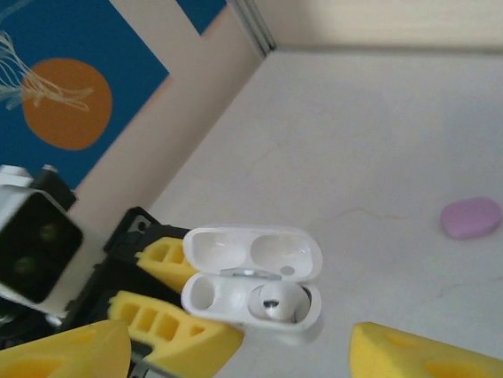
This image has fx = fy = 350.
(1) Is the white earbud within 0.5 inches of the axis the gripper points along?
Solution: no
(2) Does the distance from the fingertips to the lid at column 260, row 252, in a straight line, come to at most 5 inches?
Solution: yes
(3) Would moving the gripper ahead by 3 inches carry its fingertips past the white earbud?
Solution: yes
